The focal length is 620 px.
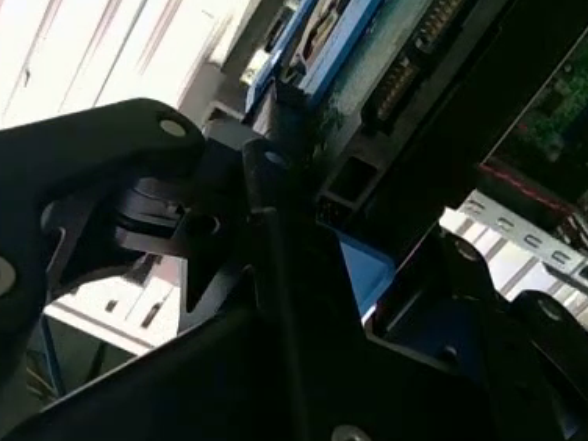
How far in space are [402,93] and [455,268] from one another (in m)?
0.036

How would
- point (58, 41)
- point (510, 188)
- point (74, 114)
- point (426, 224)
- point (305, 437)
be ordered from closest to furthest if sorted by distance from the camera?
point (305, 437), point (74, 114), point (426, 224), point (510, 188), point (58, 41)

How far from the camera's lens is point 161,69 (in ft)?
1.640

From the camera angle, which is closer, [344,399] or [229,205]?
[344,399]

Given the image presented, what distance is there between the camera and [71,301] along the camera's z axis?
636 mm

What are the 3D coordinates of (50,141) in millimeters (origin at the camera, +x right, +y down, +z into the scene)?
(-38, -12, 96)

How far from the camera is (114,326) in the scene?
650 millimetres

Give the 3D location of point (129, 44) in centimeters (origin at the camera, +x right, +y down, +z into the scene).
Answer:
(-13.2, -14.1, 49.0)

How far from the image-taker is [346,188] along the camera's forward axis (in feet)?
0.406

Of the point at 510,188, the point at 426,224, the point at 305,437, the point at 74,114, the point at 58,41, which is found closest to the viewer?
the point at 305,437

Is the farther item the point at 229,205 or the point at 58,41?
the point at 58,41

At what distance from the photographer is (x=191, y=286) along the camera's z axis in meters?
0.114

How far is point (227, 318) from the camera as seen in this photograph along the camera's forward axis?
0.087m

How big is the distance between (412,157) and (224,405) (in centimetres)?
6.5

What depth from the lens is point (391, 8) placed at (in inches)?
5.16

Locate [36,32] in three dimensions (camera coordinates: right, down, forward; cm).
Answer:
(-20.5, -15.0, 48.6)

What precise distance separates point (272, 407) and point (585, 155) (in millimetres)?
455

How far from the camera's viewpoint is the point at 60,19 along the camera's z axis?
1.575ft

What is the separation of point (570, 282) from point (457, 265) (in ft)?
1.078

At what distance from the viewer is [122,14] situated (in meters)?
0.476

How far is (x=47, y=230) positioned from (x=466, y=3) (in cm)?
8.1

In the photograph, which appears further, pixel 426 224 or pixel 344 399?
pixel 426 224
